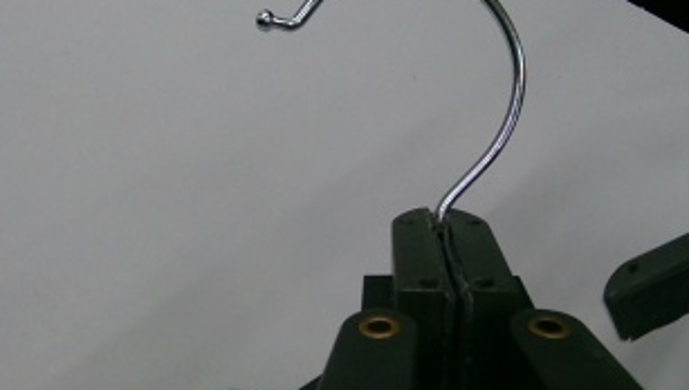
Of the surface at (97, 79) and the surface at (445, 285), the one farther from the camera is the surface at (97, 79).
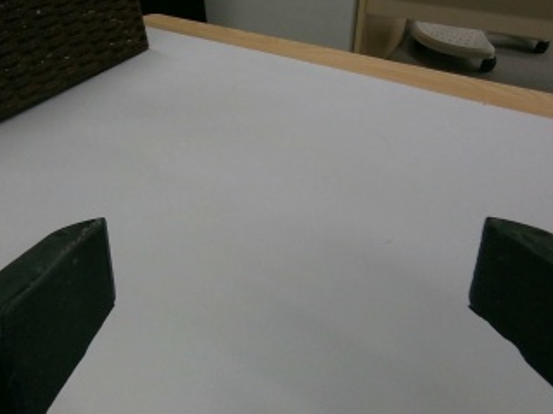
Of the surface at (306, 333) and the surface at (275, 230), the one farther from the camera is the surface at (275, 230).
